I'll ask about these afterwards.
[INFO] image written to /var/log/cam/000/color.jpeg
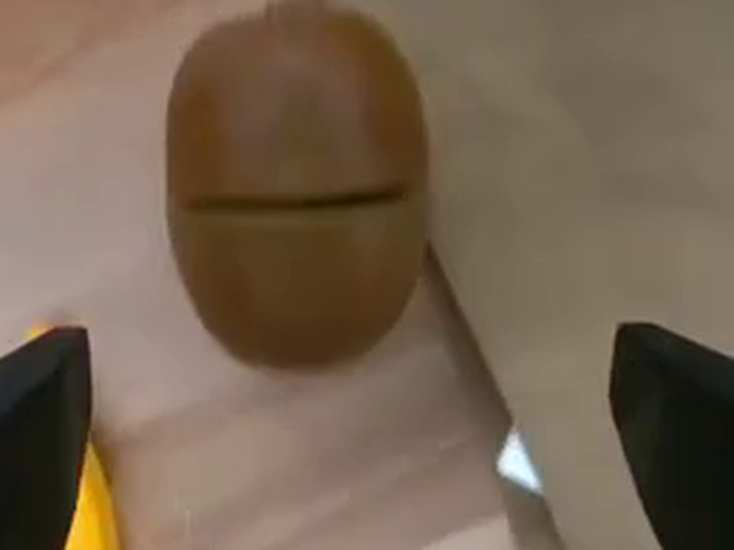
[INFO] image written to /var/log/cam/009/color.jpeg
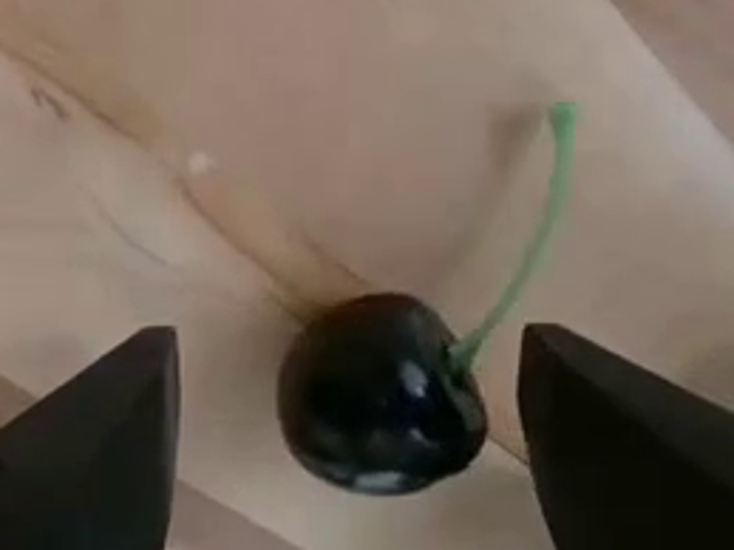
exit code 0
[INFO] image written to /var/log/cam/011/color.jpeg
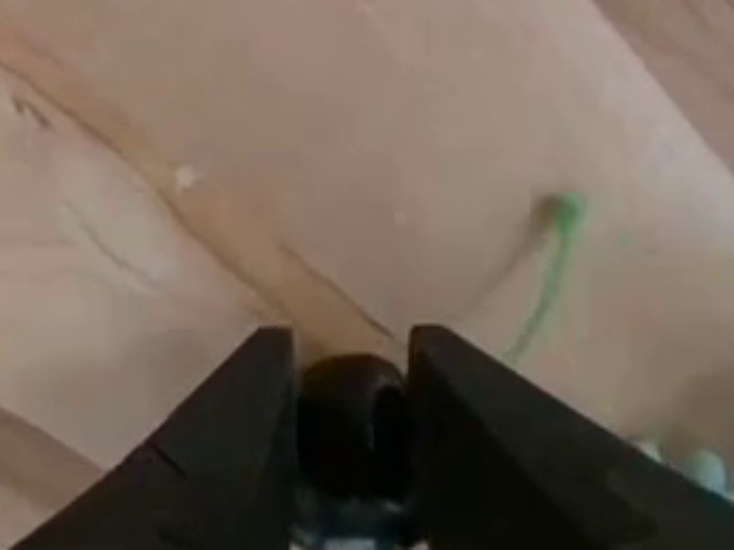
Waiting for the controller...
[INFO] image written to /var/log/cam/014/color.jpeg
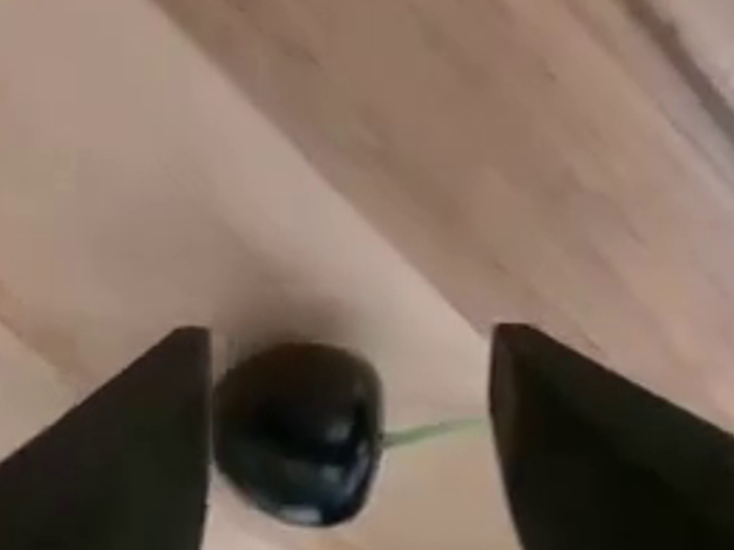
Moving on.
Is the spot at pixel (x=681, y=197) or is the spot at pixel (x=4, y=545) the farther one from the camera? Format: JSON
{"answer": "spot at pixel (x=681, y=197)"}
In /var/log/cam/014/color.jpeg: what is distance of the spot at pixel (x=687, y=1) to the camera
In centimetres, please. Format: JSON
{"answer_cm": 10.7}
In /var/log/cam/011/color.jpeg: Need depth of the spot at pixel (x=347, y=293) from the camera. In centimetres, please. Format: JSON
{"answer_cm": 12.1}
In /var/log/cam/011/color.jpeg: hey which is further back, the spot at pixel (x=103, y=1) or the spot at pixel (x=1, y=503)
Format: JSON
{"answer": "spot at pixel (x=1, y=503)"}
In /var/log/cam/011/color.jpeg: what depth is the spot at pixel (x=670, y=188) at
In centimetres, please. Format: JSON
{"answer_cm": 12.2}
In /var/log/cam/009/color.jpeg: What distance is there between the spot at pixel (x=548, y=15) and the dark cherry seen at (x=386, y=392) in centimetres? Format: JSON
{"answer_cm": 4.9}
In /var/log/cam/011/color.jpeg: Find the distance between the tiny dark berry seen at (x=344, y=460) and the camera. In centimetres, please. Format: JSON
{"answer_cm": 11.2}
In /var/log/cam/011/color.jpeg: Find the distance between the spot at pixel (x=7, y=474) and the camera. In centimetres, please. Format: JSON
{"answer_cm": 12.8}
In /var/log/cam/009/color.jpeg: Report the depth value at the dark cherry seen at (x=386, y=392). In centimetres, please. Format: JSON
{"answer_cm": 11.5}
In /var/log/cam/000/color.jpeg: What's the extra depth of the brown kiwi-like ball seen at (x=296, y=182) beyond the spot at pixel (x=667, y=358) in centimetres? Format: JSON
{"answer_cm": 5.1}
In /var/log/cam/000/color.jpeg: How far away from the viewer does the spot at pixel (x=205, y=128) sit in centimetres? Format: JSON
{"answer_cm": 15.3}
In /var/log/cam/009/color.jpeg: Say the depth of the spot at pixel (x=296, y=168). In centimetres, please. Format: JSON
{"answer_cm": 11.3}
